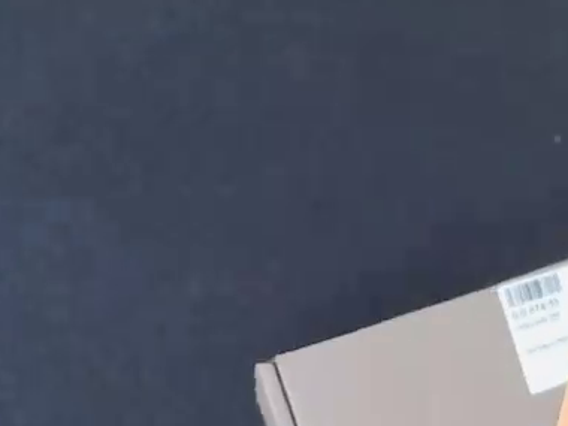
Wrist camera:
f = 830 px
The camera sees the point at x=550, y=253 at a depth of 16.4 inches.
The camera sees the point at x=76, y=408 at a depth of 14.9 inches.
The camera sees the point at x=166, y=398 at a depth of 15.1 inches.
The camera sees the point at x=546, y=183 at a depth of 17.0 inches.
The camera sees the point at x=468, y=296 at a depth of 12.2 inches.
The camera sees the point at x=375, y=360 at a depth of 11.9 inches.
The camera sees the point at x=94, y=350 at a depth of 15.3 inches.
